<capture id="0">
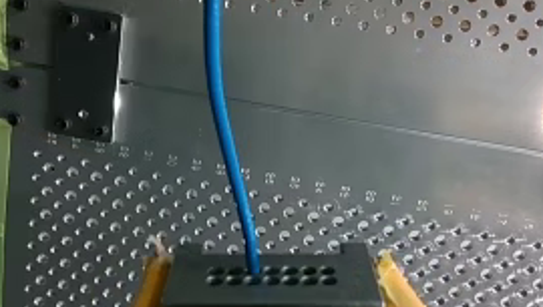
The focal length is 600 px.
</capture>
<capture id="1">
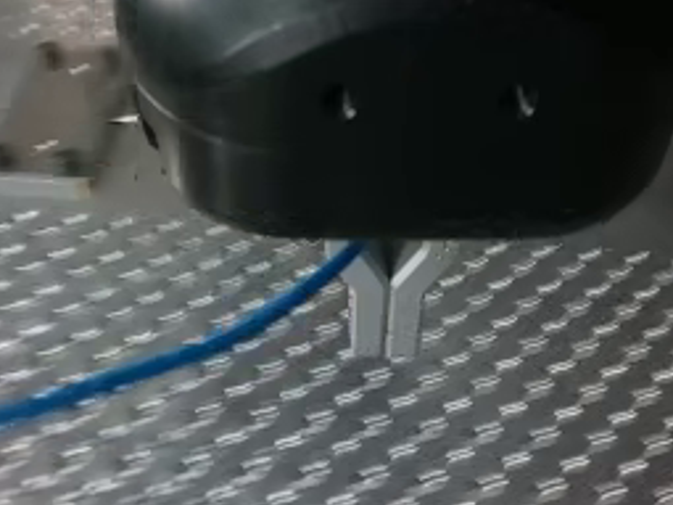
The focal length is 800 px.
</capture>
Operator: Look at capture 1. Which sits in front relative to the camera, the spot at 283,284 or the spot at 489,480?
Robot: That would be the spot at 489,480.
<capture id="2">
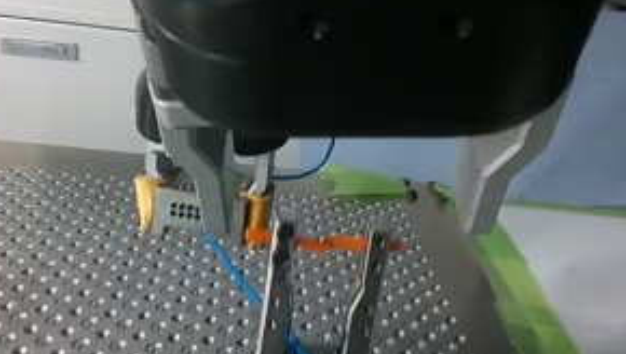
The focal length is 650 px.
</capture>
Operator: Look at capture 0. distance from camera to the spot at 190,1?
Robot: The camera is 458 mm from the spot at 190,1.
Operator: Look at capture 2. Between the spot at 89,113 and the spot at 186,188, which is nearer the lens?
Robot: The spot at 186,188.
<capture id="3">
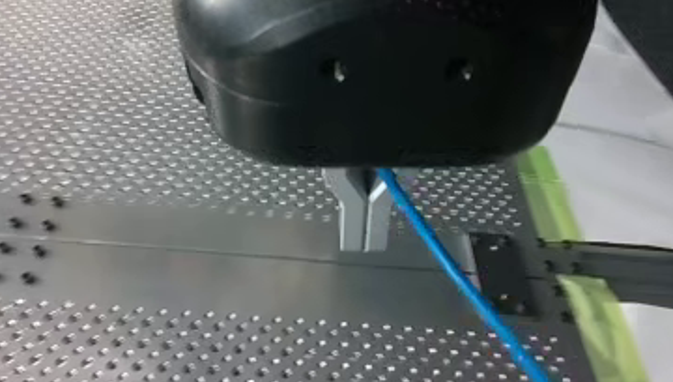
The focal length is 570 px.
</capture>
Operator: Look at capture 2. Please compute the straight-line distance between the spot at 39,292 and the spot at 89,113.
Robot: Estimated: 725 mm.
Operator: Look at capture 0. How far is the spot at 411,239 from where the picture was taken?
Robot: I'd say 474 mm.
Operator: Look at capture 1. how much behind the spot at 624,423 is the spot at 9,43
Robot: About 137 mm.
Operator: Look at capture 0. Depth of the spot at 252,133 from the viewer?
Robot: About 472 mm.
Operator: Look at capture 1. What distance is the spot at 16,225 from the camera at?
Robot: 338 mm.
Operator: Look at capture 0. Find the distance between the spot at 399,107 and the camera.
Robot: The spot at 399,107 sits about 457 mm away.
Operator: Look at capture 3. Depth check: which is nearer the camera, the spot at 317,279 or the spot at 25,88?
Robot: Should be the spot at 317,279.
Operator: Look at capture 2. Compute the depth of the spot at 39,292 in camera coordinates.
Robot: Roughly 404 mm.
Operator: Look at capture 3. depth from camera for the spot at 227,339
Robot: The camera is 484 mm from the spot at 227,339.
